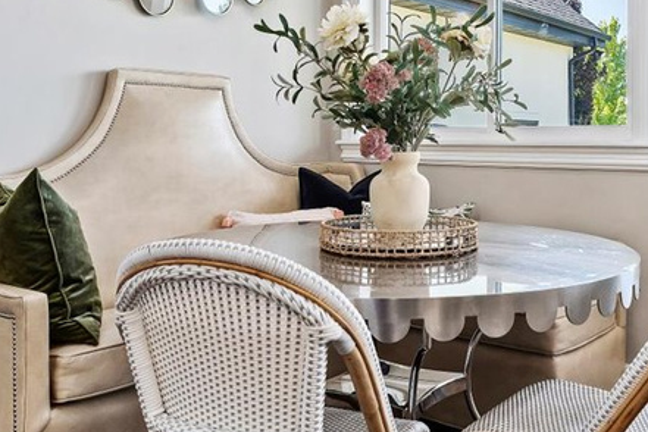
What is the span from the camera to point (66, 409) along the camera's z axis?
79.0 inches

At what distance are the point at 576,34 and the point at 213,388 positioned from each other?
2222 mm

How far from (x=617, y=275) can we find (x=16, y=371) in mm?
1407

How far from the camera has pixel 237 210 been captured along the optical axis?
10.1 feet

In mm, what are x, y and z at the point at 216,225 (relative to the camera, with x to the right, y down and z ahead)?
(-389, 28, 2927)

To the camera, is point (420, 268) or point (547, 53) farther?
point (547, 53)

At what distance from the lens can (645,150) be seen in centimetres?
263

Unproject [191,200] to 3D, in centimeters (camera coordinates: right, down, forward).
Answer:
(-48, -7, 292)

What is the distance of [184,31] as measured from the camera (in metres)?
3.06

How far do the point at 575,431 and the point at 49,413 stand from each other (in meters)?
1.24

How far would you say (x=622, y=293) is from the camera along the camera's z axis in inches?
61.6

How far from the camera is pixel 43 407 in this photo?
196 centimetres

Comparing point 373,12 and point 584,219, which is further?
point 373,12

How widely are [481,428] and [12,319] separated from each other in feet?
3.73

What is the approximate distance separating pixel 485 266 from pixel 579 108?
4.87 ft

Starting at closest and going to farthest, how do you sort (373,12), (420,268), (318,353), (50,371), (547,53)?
(318,353)
(420,268)
(50,371)
(547,53)
(373,12)

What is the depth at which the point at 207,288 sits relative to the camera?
122 centimetres

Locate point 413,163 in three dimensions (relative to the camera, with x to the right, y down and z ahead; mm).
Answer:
(221, -129, 1843)

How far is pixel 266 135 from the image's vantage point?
3425mm

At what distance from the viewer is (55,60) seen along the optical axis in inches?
106

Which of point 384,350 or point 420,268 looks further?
point 384,350

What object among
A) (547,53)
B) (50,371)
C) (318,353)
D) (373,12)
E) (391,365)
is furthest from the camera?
(373,12)

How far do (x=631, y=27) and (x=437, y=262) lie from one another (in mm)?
1499
